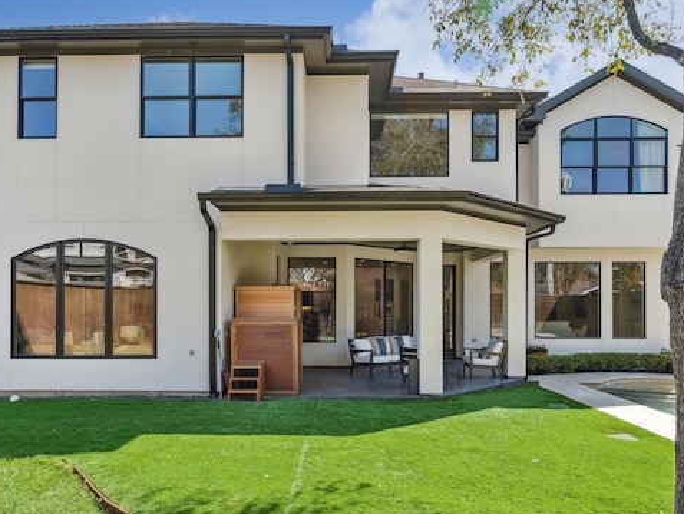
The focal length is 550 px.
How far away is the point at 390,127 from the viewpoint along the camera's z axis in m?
13.3

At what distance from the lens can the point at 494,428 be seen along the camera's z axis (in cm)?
794

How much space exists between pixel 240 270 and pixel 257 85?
12.4 ft

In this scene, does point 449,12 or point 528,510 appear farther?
point 449,12

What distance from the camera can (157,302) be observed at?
10.1 m

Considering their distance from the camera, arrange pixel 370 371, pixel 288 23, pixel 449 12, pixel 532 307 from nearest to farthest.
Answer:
1. pixel 449 12
2. pixel 288 23
3. pixel 370 371
4. pixel 532 307

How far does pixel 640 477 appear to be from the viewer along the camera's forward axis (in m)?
6.04

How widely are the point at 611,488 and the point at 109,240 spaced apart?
8.80 meters

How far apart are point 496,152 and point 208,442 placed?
9.71 m

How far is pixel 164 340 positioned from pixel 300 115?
5.01 m

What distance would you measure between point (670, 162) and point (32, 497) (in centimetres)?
1546

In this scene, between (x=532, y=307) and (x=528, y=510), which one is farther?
(x=532, y=307)

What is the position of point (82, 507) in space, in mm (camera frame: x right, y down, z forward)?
(-2367, 2277, 4964)

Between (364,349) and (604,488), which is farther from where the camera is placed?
(364,349)

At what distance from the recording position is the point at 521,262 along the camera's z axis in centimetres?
1221

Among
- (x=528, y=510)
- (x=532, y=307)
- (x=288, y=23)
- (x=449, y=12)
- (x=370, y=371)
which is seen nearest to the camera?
(x=528, y=510)

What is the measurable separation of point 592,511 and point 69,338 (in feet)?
29.6

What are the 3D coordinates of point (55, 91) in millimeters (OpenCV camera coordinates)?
(-5491, -3171, 10188)

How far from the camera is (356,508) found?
5.03 meters

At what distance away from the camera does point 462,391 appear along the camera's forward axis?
10.7m

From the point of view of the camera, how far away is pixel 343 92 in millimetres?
11902

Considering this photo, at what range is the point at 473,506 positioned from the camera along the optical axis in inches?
202

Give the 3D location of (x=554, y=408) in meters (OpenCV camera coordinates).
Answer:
(3.60, 2.57, 9.47)
